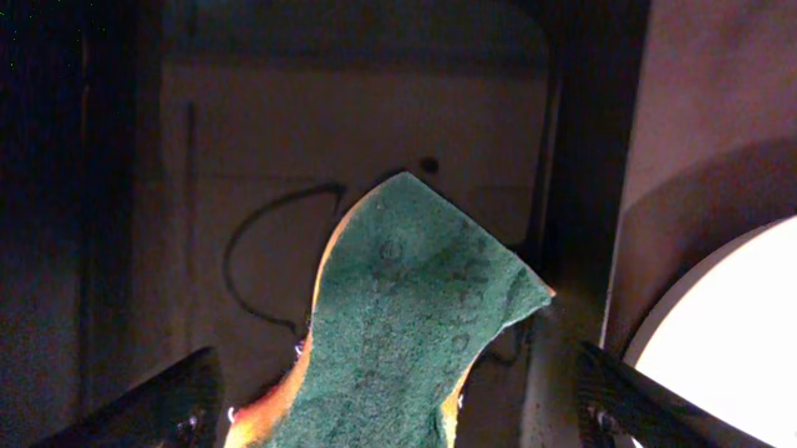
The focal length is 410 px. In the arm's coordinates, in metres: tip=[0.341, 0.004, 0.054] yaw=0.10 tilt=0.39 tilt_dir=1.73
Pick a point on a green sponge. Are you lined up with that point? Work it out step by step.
Green sponge: at (411, 310)
Going straight down, the gripper lands at: (400, 321)
Error right in the image: about 0.003 m
Error up in the image: about 0.004 m
Image right, in the arm's axes = (cos(yaw), sin(yaw)) = (cos(0.10), sin(0.10)) = (0.995, 0.100)
Image up, in the arm's axes = (-sin(yaw), cos(yaw)) = (-0.100, 0.995)
Move = error right * image right + error up * image up = 0.003 * (0.995, 0.100) + 0.004 * (-0.100, 0.995) = (0.003, 0.004) m
New position = tip + move = (0.341, 0.004) + (0.003, 0.004) = (0.344, 0.008) m
Distance to move = sqrt(0.003^2 + 0.004^2) = 0.005 m
Lined up (within 0.02 m)? 0.005 < 0.02, so yes
